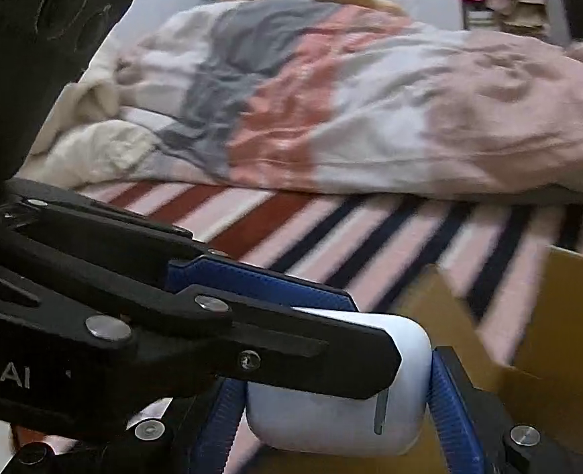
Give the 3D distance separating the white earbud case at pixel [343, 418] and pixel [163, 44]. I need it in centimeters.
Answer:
85.1 cm
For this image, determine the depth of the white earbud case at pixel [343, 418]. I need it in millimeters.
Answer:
99 mm
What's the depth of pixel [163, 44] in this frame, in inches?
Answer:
30.2 in
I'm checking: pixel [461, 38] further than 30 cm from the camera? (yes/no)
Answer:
Yes
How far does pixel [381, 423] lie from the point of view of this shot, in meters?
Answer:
0.098 m
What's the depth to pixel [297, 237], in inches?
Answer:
19.8 in
